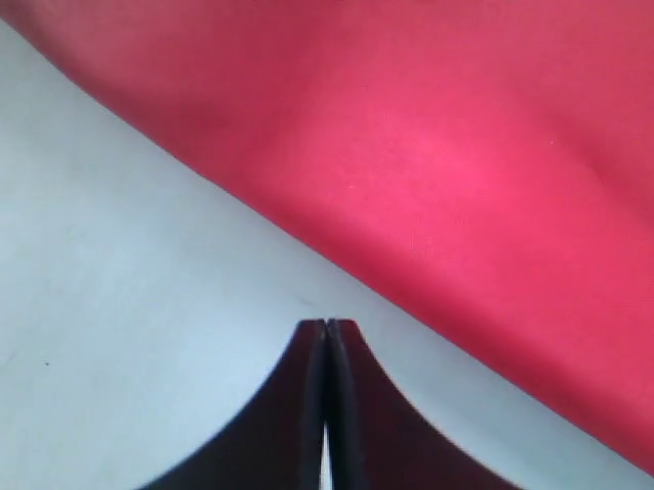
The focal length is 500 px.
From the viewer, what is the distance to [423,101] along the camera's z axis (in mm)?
187

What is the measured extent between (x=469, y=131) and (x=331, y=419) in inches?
5.04

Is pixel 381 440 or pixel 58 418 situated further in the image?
pixel 58 418

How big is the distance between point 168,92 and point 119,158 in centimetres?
3.1

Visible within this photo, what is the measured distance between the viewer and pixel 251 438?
0.228 ft

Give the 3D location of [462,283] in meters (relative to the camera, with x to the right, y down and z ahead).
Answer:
(0.054, 0.024, 0.198)

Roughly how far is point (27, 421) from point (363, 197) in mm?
161

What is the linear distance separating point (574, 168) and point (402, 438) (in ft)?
0.509

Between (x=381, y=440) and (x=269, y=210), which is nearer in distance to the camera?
(x=381, y=440)

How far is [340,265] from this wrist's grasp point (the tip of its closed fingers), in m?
0.078

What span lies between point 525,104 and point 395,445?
154 millimetres

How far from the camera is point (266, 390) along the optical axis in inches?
3.31

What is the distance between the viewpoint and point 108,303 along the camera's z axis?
19.6cm

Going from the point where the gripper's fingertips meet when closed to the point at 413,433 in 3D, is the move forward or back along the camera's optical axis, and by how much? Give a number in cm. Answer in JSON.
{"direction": "back", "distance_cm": 4.7}

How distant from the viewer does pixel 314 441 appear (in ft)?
0.228

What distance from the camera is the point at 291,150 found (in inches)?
7.43

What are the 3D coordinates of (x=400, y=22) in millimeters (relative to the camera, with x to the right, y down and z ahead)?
(27, -72, 182)

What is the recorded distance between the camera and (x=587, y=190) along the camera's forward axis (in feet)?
0.631

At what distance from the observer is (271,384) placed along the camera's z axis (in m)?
0.086

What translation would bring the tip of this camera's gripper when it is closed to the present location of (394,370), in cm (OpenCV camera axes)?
(2.6, 2.8, 8.3)

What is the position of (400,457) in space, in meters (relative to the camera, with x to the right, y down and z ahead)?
(0.010, 0.030, 0.065)

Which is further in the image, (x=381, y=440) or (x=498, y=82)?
(x=498, y=82)

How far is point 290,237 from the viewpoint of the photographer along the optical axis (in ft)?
0.636

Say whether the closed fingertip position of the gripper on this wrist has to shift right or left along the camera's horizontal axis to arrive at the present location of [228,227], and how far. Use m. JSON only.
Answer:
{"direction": "left", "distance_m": 0.039}

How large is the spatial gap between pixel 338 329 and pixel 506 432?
0.137 metres
